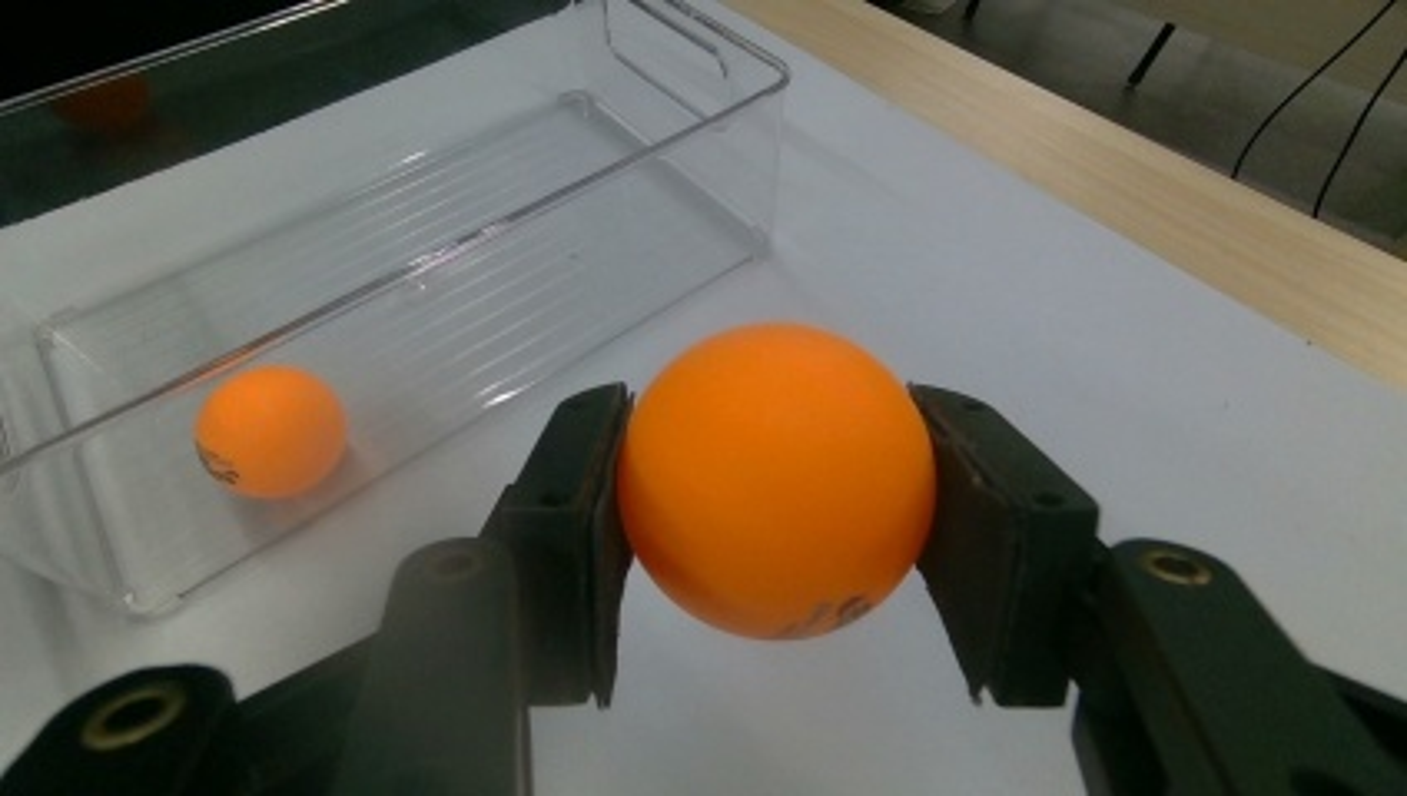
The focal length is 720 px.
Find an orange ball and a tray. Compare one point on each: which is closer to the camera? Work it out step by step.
Orange ball: at (774, 469), depth: about 7.6 cm
Tray: at (452, 266), depth: about 20.4 cm
Compare the depths: 7.6 < 20.4
Answer: orange ball
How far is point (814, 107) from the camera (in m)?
0.35
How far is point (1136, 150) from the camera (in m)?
0.36
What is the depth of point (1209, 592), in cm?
6.2
